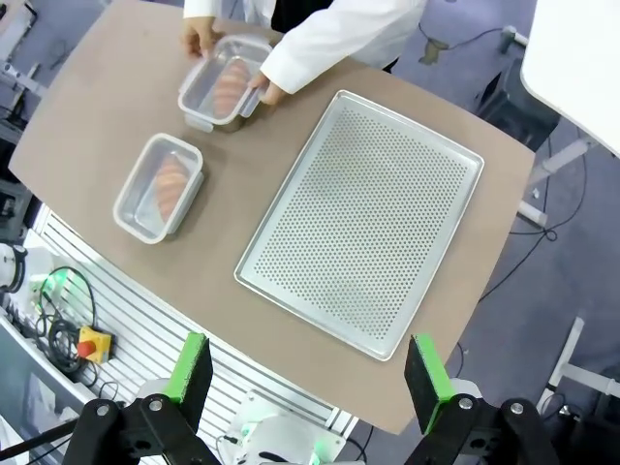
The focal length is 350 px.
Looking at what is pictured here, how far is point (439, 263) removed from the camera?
571 mm

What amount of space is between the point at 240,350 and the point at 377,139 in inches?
17.86

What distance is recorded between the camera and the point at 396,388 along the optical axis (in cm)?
56.4

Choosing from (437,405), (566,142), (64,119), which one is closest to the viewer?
(437,405)

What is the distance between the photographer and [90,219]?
0.666m

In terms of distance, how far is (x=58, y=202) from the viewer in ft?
2.243

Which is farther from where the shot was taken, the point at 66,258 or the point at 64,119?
the point at 66,258

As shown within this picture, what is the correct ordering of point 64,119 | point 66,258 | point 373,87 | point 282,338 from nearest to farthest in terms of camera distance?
1. point 282,338
2. point 373,87
3. point 64,119
4. point 66,258

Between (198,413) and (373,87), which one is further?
(373,87)

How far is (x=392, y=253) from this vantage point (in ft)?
1.947

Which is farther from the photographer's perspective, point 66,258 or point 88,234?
point 66,258

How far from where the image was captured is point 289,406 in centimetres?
70.8

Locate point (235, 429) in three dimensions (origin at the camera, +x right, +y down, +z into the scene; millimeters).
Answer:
(-169, 428, 702)

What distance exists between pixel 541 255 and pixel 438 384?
5.435 feet

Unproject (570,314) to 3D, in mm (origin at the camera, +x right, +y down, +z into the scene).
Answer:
(1245, 361, 1346)

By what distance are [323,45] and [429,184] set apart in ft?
0.996

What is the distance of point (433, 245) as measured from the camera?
587 millimetres

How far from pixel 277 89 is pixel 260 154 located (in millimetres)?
127

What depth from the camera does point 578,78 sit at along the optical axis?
601 millimetres

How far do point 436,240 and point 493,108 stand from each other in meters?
0.926

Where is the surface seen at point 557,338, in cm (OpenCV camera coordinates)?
(117.1, 47.2, 134.1)

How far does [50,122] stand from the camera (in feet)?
2.375

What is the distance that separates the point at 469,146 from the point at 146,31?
2.648 feet
